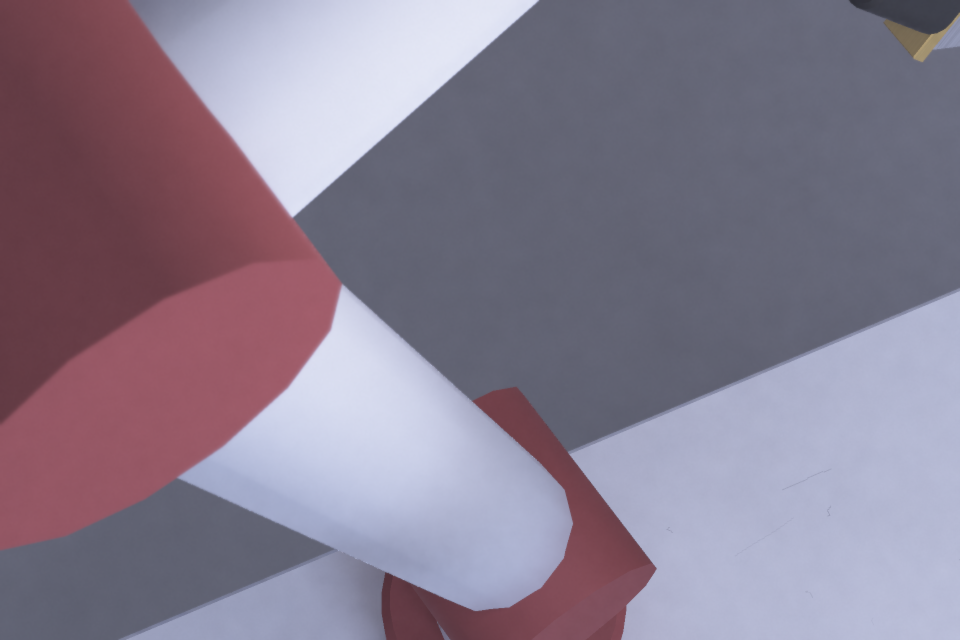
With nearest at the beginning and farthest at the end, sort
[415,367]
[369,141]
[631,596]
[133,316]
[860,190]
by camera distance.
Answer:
1. [133,316]
2. [369,141]
3. [415,367]
4. [631,596]
5. [860,190]

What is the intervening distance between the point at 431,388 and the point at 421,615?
0.367 meters

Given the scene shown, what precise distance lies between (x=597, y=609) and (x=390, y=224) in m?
1.106

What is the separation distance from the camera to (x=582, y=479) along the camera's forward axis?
0.858m

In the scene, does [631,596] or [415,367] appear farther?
[631,596]

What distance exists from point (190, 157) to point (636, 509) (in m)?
0.654

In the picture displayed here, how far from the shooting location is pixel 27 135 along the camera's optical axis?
37.2 centimetres

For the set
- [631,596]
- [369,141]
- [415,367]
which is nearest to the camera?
[369,141]

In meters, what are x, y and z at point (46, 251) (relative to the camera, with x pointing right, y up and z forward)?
(-0.072, 0.011, 0.365)

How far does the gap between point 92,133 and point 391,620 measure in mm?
608

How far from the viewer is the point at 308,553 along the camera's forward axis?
1829 mm

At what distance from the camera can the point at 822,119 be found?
1975 millimetres

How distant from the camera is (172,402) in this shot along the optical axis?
401mm

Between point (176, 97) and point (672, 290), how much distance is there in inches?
60.50

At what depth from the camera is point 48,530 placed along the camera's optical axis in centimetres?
41.4

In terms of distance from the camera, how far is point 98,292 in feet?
1.187

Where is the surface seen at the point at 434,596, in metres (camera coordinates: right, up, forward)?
(-0.018, -0.108, 0.849)

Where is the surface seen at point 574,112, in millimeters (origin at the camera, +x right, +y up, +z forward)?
(86, 188, 1978)

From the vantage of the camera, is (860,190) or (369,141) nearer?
(369,141)

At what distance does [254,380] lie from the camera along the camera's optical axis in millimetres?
418

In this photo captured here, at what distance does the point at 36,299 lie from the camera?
36.2cm

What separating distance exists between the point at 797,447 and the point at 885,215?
0.952 m

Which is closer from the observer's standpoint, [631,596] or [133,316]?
[133,316]
